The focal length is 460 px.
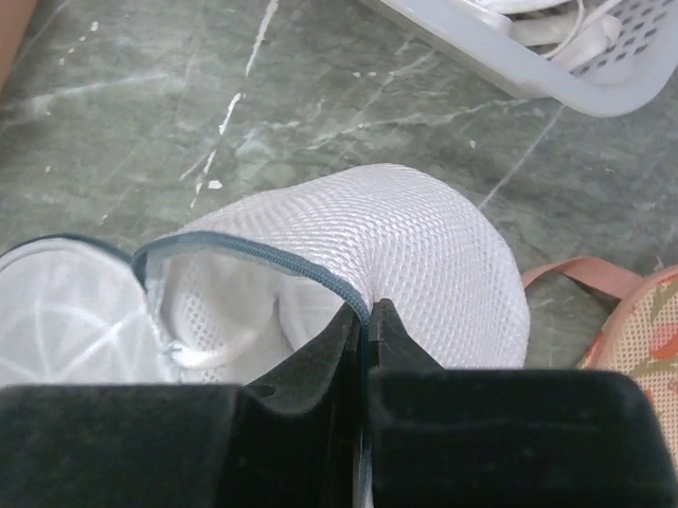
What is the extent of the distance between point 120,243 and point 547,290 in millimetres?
290

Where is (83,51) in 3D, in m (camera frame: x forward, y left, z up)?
(0.315, 0.165, 0.132)

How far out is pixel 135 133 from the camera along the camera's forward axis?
31.4 cm

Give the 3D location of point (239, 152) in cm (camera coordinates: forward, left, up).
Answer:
(31.4, 6.5, 6.7)

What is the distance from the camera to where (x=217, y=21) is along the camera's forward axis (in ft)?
1.034

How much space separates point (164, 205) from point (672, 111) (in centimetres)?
36.7

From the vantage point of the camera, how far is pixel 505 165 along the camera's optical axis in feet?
1.028

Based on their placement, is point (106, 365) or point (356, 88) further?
point (356, 88)

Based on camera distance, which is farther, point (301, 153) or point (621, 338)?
point (301, 153)

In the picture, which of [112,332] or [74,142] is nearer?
[112,332]

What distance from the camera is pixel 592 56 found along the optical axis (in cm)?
25.3

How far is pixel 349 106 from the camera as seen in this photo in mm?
314

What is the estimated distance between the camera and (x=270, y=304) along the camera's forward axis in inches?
8.53

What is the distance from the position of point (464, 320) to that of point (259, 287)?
9.4cm

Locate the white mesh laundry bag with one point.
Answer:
(398, 238)

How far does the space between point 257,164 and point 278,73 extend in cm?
6.3

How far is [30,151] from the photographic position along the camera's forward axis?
31.5 centimetres

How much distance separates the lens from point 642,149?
1.027 ft
